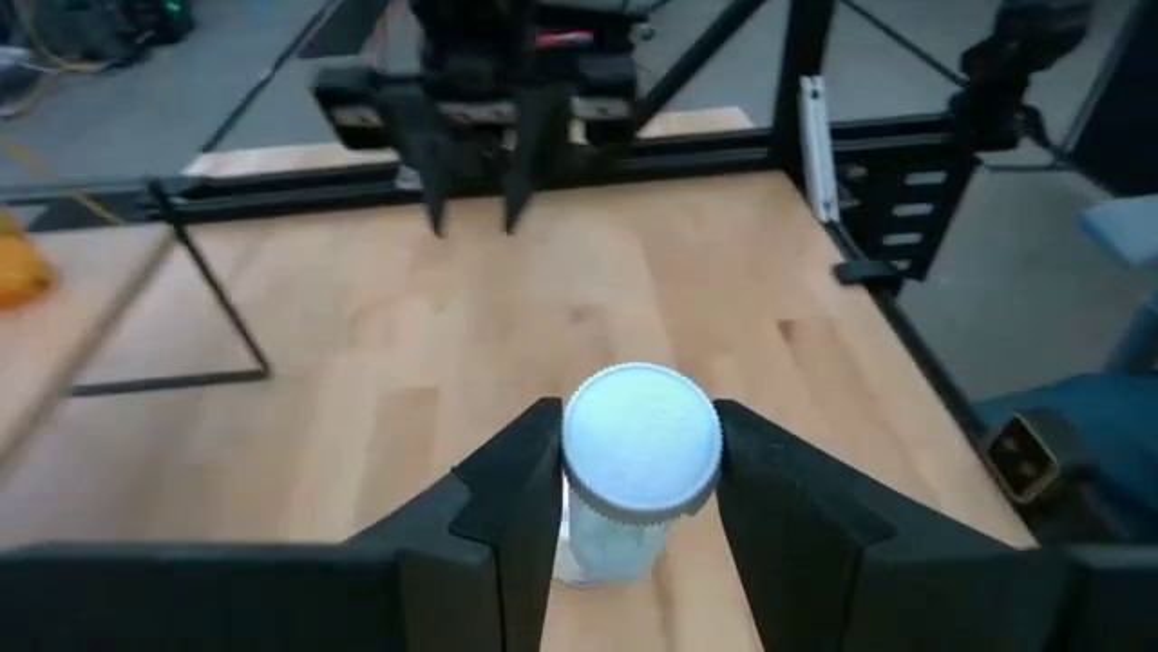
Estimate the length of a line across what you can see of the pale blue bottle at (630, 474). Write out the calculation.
Physical size ~ 2.3 cm
Edges: (565, 471), (717, 480)
Apparent size = sqrt((717 - 565)**2 + (480 - 471)**2) = 152 px
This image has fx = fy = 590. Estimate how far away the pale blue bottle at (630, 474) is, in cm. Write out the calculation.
Distance = focal length * physical size / apparent size = 590 * 2.3 / 152 = 8.9 cm
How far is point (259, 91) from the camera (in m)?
2.997
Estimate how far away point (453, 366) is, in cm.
47.7
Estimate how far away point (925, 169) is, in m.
0.688
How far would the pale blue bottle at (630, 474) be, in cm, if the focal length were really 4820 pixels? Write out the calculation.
Distance = focal length * physical size / apparent size = 4820 * 2.3 / 152 = 72.9 cm
